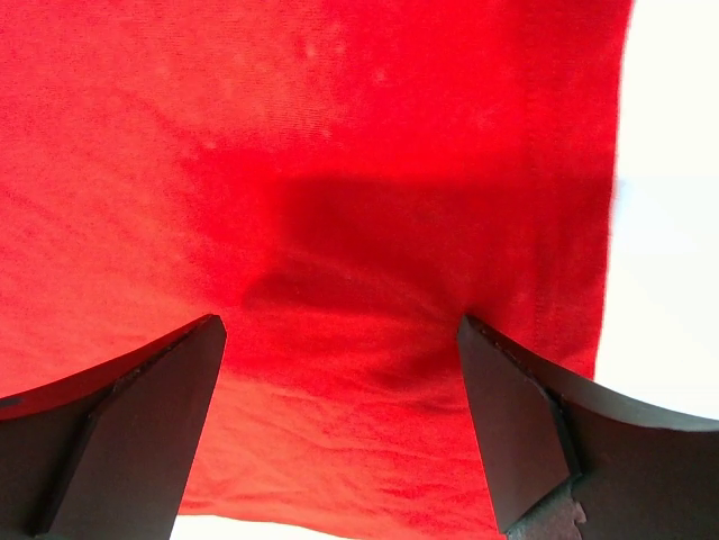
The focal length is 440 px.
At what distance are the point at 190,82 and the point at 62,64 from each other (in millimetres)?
40

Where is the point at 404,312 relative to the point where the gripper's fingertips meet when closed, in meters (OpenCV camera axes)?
(0.022, -0.004, 0.002)

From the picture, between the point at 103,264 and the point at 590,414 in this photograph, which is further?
the point at 103,264

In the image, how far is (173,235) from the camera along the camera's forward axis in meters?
0.153

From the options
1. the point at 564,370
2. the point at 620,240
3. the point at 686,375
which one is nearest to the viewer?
the point at 564,370

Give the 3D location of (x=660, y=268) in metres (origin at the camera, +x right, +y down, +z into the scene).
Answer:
(0.085, -0.002, 0.124)

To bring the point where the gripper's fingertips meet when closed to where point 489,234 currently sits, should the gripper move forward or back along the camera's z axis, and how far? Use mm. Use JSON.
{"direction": "back", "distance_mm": 21}

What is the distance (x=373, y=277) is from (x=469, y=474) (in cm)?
11.0

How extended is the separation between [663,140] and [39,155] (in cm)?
18.5

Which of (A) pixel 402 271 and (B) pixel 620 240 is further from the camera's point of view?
(A) pixel 402 271

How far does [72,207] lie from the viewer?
155mm

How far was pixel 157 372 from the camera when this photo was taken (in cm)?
10.1

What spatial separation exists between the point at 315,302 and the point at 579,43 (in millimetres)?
107

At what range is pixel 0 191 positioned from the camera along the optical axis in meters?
0.157

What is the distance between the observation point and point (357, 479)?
0.216 metres

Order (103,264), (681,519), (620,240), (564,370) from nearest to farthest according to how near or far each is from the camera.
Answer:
(681,519) → (564,370) → (620,240) → (103,264)

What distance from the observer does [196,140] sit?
0.428 ft

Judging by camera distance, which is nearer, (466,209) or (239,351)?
(466,209)

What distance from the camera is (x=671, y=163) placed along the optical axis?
0.355ft

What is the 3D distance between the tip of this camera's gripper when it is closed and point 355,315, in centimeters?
0.9

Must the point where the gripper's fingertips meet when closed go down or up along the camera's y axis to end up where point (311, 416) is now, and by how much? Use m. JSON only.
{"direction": "down", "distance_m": 0.045}

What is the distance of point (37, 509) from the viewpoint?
0.067 meters

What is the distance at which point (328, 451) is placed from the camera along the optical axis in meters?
0.207

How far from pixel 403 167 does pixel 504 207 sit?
0.100ft

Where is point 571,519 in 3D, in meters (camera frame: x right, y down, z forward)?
(0.036, 0.042, 0.075)

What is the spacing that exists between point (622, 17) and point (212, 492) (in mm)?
282

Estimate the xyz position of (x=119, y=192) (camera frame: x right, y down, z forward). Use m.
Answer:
(-0.081, -0.028, 0.147)
